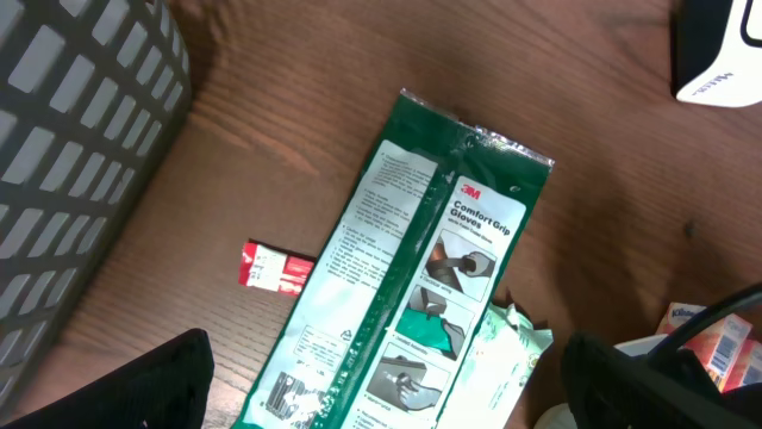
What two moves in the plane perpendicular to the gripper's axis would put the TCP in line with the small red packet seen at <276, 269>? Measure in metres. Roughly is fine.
0.08 metres left and 0.10 metres down.

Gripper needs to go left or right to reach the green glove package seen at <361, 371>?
Left.

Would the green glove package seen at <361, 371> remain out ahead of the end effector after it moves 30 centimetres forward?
No.

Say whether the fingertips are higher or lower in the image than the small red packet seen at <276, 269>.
Lower.

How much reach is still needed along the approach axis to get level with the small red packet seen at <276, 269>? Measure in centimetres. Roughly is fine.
18 centimetres.

